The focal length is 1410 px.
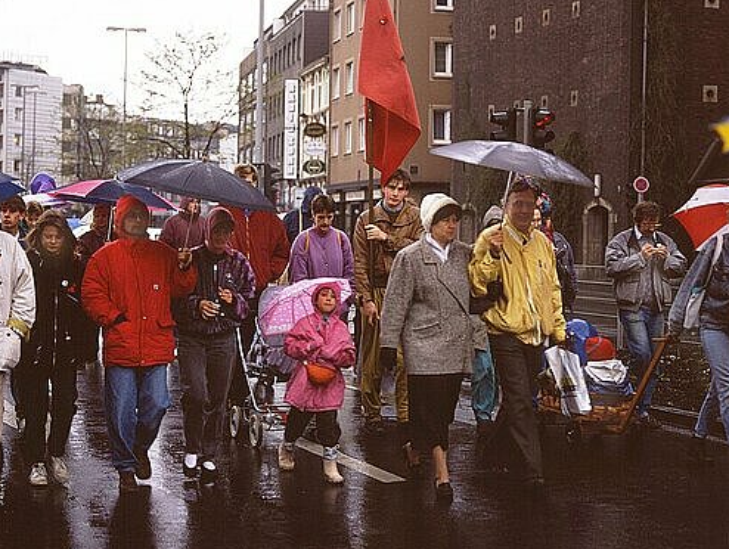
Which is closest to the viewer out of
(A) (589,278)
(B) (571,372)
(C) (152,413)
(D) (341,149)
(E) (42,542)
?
(E) (42,542)

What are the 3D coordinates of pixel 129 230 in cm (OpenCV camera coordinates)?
(-150, -28, 894)

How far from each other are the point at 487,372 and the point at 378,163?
192 cm

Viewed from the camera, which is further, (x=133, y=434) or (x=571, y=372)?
(x=571, y=372)

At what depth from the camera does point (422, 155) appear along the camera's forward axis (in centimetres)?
6220

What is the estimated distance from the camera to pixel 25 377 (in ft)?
30.1

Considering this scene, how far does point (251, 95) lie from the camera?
4165 centimetres

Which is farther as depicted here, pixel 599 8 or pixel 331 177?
pixel 331 177

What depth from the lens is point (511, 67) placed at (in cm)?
5156

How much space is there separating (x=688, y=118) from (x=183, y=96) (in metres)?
15.8

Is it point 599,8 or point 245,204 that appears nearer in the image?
point 245,204

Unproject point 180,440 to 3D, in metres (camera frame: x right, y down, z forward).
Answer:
(-1.52, 1.37, 11.66)

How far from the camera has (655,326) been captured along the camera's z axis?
12371 mm

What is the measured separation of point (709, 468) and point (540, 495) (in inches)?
75.7

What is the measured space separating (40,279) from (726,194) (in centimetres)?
531

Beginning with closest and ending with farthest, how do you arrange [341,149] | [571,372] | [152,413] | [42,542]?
1. [42,542]
2. [152,413]
3. [571,372]
4. [341,149]

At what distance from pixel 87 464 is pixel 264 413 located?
1511mm

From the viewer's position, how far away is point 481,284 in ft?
30.5

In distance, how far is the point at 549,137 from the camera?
46.7 ft

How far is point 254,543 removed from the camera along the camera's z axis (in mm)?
7608

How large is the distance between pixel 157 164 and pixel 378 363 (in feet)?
11.1

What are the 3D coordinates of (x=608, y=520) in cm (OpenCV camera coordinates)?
(146, 147, 849)

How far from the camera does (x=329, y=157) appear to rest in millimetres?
73143
